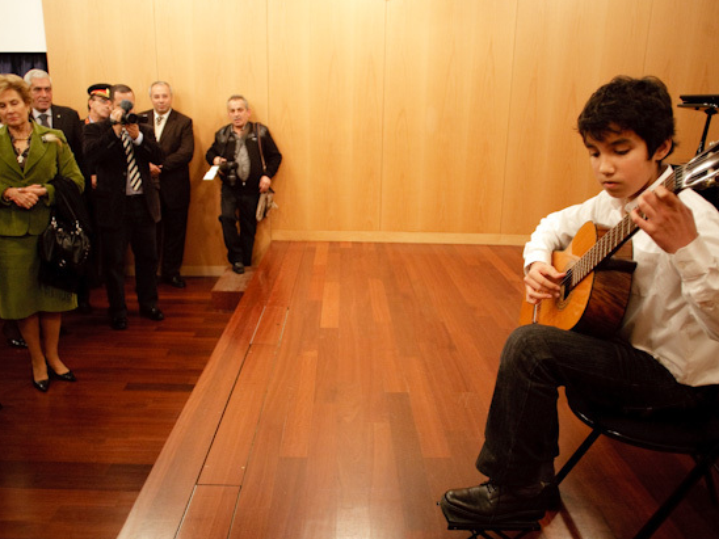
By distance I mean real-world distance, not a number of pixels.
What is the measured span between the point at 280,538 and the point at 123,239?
300 centimetres

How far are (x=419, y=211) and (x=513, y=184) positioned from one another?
35.8 inches

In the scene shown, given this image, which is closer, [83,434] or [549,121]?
[83,434]

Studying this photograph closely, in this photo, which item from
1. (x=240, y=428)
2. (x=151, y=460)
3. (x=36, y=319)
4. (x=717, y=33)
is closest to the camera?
(x=240, y=428)

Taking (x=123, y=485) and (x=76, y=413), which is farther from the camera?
(x=76, y=413)

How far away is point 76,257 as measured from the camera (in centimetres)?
286

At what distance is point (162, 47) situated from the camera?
5.11m

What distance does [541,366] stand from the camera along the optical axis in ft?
4.58

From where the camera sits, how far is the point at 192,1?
5.02 metres

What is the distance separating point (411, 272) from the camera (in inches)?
169

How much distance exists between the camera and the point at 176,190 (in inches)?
198

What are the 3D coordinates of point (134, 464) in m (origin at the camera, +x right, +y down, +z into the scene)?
(-1.06, 0.92, 2.56)

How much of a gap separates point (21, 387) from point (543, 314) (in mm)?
3009

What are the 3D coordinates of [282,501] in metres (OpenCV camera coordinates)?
(-0.24, 0.74, 1.74)

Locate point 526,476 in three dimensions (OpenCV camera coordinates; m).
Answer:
(0.43, 0.54, 1.45)

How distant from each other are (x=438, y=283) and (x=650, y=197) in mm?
2858

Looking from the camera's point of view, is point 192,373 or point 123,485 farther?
point 192,373

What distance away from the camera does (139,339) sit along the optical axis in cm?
398

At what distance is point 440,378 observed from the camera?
2.59 metres

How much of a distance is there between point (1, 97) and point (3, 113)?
75 mm

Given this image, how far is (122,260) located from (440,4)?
3.45 metres

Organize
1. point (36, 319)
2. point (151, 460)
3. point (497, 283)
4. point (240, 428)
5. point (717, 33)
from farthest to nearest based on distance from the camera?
point (717, 33) → point (497, 283) → point (36, 319) → point (151, 460) → point (240, 428)

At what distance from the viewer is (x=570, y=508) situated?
174 cm
